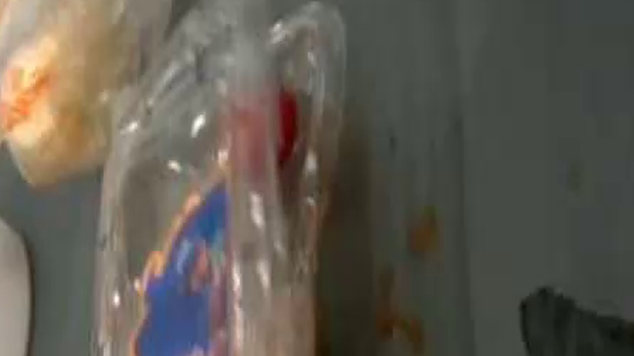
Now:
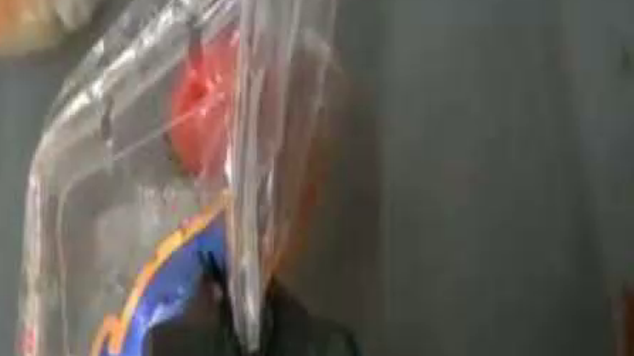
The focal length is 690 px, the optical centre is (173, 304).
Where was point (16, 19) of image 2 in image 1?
[84, 146]
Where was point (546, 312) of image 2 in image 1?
[361, 289]
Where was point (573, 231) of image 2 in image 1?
[374, 241]
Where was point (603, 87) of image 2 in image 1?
[390, 158]
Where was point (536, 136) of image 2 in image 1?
[361, 190]
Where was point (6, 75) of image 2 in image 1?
[83, 187]
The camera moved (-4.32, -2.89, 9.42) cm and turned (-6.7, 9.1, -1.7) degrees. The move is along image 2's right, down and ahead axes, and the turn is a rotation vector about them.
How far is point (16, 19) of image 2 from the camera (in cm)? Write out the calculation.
In image 1: (84, 146)
Lens distortion: small, but non-square pixels can throw off triangulation
Estimated depth: about 24.3 cm
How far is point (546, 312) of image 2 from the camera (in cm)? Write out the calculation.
In image 1: (361, 289)
Lens distortion: small
Corrected for the turn = (361, 289) rotated by (6.7, -9.1, 1.7) degrees = (250, 213)
Disparity in x = 250 - 546 = -296 px
Pixels from centre = 250 - 173 = 77 px
Depth = (focal length * move right - pixels from centre * move ahead) / disparity = (690 * (-4.32) - 77 * 9.42) / (-296) = (-2980.8 - 725.34) / (-296) = -3706.14 / (-296) = 12.5 cm
